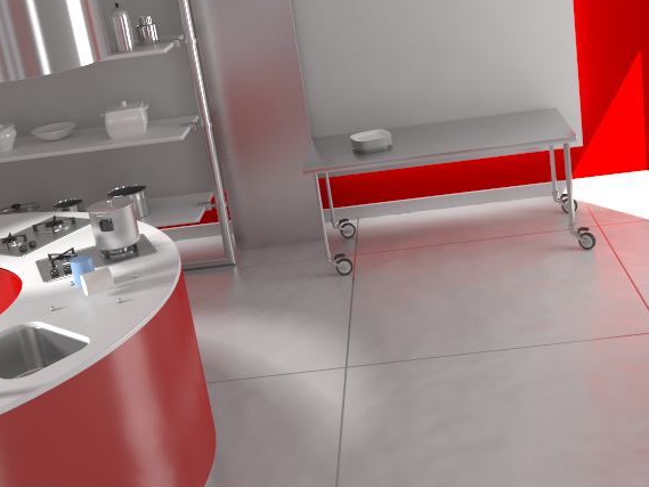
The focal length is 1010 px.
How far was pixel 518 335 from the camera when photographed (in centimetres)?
489

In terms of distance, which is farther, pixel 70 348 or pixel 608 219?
pixel 608 219

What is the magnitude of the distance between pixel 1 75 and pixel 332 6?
2757 mm

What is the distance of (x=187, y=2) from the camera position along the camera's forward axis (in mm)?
5866

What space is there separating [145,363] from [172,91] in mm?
3220

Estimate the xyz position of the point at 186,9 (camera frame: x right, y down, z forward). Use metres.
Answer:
(-0.80, -1.36, 5.87)

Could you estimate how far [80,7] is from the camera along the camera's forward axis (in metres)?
3.91

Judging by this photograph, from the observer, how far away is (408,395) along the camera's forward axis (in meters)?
4.51

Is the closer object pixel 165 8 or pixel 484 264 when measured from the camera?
pixel 484 264

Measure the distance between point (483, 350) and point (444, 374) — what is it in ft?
0.91

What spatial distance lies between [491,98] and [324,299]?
1.71 meters

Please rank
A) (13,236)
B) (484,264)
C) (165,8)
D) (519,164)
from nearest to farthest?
(13,236), (484,264), (165,8), (519,164)

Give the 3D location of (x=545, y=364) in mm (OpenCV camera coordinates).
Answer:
(1007, 550, 4582)

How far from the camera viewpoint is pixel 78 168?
6599mm

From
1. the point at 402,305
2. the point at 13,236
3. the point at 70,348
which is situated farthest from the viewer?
the point at 402,305

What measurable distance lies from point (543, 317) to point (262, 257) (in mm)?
2083

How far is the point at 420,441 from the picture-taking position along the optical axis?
4138mm

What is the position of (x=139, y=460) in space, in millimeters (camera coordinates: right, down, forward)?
(-621, 729, 3470)

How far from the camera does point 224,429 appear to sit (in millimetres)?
4484

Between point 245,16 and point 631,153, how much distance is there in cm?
269

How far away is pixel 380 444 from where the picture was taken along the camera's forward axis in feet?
13.7

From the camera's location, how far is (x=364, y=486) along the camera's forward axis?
391 centimetres

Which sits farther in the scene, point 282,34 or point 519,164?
point 519,164
